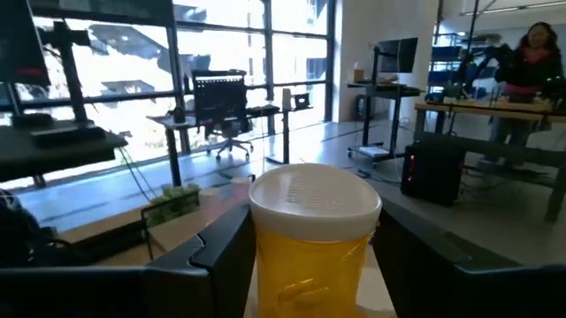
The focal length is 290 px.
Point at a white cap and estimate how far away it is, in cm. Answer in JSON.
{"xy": [315, 201], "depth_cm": 9.1}
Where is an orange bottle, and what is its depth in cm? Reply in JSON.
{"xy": [311, 252], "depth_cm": 8.6}
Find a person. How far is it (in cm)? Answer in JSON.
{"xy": [531, 53], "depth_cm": 285.5}
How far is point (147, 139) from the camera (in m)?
3.542
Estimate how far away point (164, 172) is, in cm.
329.2
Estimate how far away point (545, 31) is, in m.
2.743
